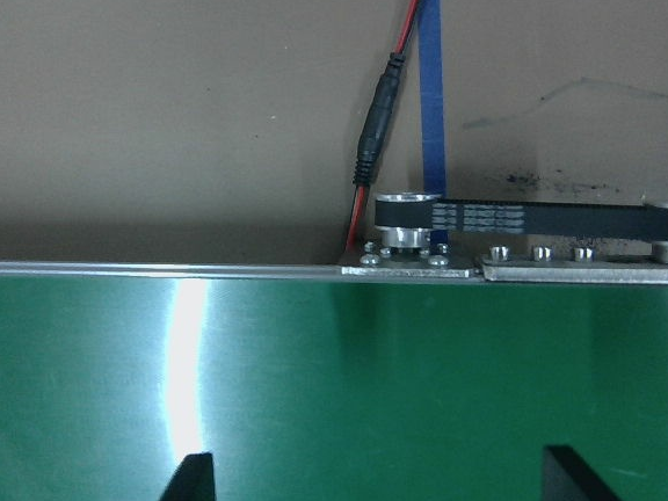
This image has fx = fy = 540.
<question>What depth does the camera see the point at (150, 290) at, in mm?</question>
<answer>The estimated depth of the point at (150, 290) from the camera is 202mm.</answer>
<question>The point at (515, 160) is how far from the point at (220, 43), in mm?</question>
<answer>Straight-line distance, the point at (220, 43) to the point at (515, 160): 145mm.</answer>
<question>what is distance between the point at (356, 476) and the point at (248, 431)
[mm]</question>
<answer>The point at (356, 476) and the point at (248, 431) are 45mm apart.</answer>
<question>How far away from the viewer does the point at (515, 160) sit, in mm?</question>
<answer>The distance between the lens and the point at (515, 160) is 242mm.</answer>
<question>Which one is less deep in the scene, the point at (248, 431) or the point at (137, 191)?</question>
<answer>In the comparison between the point at (248, 431) and the point at (137, 191), the closer to the camera is the point at (248, 431).</answer>
